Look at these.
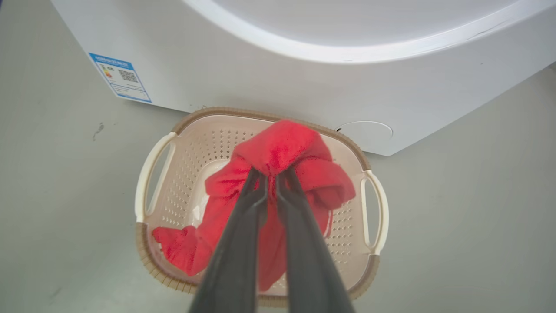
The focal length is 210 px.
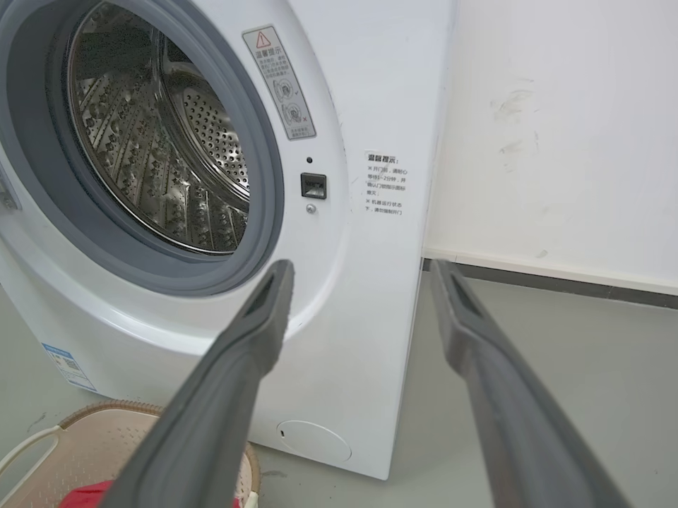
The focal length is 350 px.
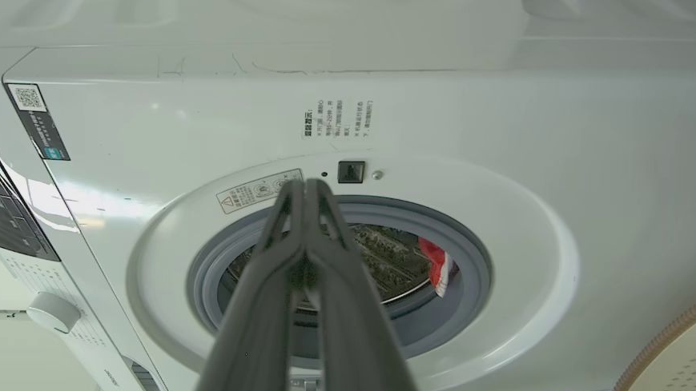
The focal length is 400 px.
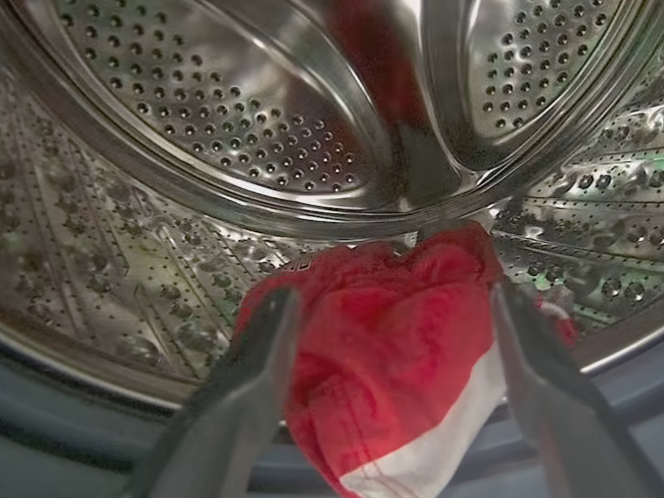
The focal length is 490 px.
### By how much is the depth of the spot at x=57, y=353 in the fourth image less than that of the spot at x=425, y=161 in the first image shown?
36 cm.

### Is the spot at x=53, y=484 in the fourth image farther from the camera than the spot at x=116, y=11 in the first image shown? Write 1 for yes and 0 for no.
0

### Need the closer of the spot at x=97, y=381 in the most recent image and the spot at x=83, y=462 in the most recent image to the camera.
The spot at x=83, y=462 in the most recent image.

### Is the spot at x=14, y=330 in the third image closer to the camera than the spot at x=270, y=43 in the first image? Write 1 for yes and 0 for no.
0

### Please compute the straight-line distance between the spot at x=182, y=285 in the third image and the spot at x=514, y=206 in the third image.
35 cm.

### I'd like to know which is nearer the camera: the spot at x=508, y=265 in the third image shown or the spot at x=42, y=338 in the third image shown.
The spot at x=508, y=265 in the third image shown.

